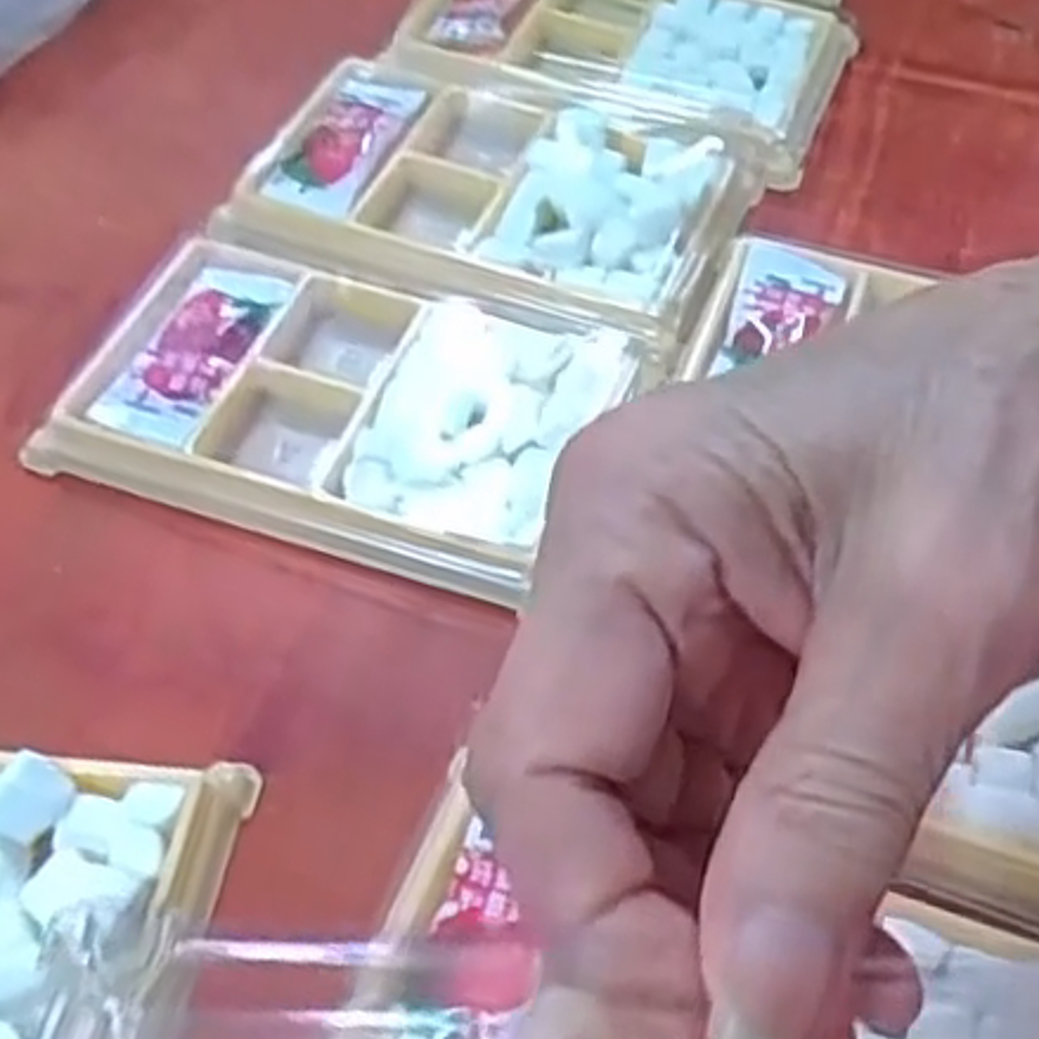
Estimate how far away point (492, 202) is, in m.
0.388
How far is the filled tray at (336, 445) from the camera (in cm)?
34.9
